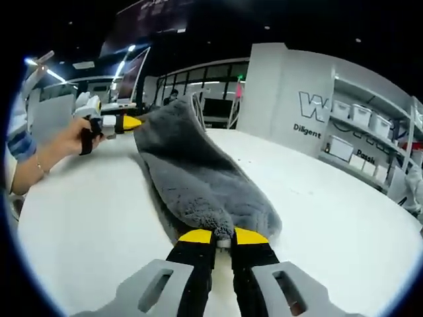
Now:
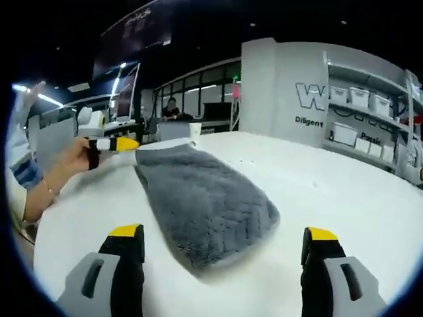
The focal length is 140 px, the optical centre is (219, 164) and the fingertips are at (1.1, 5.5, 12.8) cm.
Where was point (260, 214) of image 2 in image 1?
[259, 221]
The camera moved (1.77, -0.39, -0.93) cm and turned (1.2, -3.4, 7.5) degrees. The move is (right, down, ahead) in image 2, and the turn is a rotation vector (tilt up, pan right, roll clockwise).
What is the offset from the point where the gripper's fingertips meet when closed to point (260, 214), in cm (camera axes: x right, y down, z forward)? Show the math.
Same point in image 1: (259, 221)
Lens distortion: too large to triangulate
Depth by eye ~ 17.3 cm
Right of the camera ~ 5.5 cm
Down from the camera ~ 6.8 cm
From the fingertips = (right, down, depth) - fingertips = (5.5, 6.8, 17.3) - (1.1, 5.5, 12.8) = (4.4, 1.3, 4.5) cm
Is that point where the fingertips would close? no
